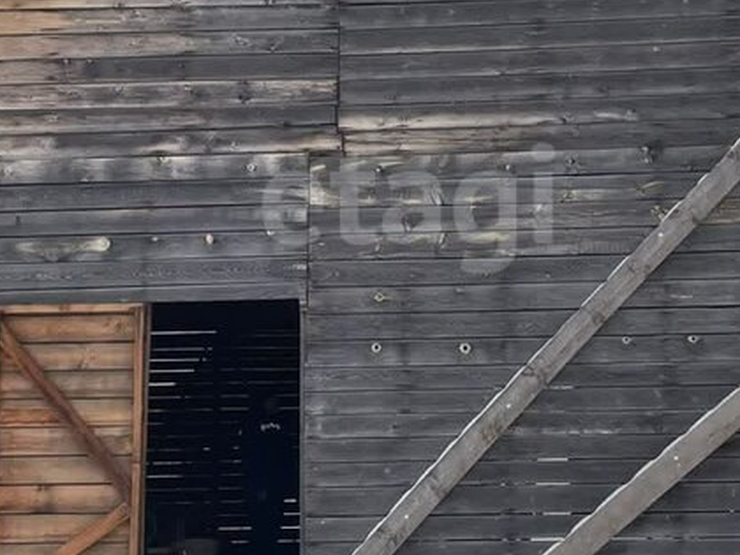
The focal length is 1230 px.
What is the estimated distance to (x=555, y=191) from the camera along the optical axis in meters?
9.09

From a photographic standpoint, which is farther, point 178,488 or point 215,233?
point 178,488

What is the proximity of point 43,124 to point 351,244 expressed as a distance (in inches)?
98.1

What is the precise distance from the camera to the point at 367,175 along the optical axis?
9.17 metres

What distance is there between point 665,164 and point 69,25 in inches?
182

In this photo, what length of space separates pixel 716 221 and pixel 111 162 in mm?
4492

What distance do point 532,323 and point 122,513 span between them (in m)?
3.26

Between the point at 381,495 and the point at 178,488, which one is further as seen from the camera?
the point at 178,488

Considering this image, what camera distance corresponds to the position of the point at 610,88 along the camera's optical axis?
30.1ft

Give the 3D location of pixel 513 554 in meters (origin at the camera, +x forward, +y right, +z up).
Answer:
(8.77, 1.01, -1.94)

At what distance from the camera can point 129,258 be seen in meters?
9.18

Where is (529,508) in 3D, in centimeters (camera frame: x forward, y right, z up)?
(881, 113, -163)

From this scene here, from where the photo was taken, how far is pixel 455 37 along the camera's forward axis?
9.32 meters

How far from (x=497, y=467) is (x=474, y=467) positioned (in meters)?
0.16

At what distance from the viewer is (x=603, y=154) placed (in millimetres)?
9098

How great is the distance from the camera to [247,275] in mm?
9126

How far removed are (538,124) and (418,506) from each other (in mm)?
2926

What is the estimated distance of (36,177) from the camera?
9262mm

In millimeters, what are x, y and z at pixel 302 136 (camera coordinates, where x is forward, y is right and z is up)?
(9203, -505, 1056)

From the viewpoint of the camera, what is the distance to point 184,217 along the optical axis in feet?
30.1
